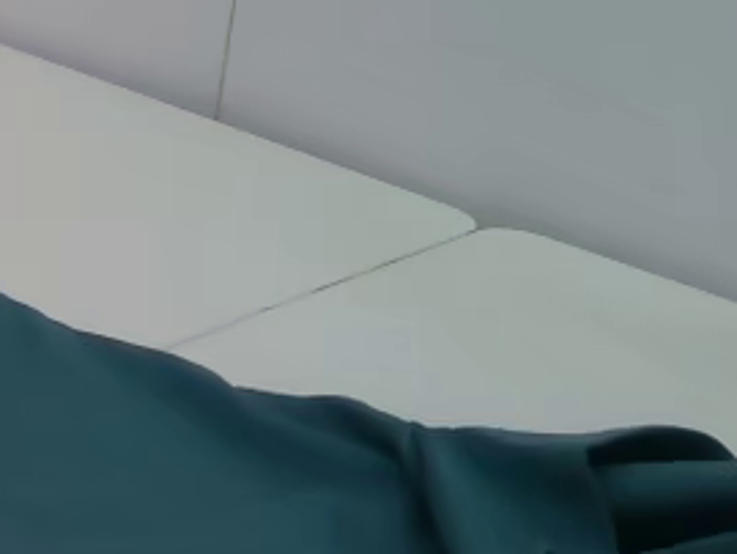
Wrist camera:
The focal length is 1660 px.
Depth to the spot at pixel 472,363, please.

706mm

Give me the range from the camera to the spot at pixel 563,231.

910mm

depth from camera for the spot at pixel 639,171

884mm

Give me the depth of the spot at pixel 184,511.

535mm

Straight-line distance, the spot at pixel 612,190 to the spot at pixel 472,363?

223mm

